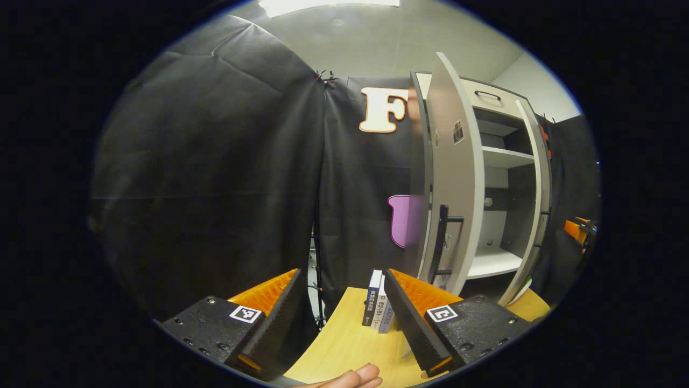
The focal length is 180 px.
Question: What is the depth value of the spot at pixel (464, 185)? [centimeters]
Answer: 19.8

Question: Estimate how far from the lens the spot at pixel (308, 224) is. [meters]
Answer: 0.671

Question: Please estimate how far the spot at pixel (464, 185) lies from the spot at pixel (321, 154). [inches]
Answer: 25.7

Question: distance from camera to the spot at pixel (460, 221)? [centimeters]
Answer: 19.2

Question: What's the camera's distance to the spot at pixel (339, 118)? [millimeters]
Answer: 784

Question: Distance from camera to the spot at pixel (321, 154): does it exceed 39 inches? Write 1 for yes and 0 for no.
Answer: 0

